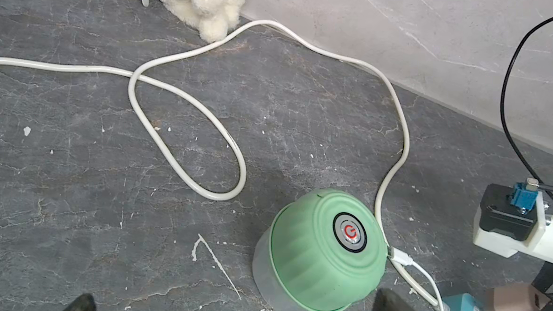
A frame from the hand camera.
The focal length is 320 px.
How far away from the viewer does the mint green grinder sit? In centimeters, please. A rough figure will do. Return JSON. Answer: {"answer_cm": 23}
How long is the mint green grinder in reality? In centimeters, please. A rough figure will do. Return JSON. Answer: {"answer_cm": 12}
